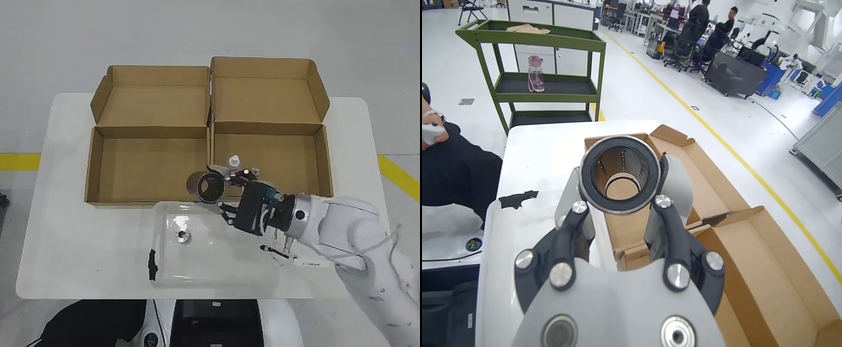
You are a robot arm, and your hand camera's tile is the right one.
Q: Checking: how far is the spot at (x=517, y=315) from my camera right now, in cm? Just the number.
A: 25.1
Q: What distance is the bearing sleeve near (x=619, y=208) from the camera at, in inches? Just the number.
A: 3.9
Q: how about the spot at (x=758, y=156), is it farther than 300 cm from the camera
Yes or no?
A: No.
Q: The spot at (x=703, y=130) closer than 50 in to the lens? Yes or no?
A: No.
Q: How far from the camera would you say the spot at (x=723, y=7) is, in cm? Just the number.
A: 359.5
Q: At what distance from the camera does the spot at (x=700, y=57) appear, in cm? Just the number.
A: 347.3
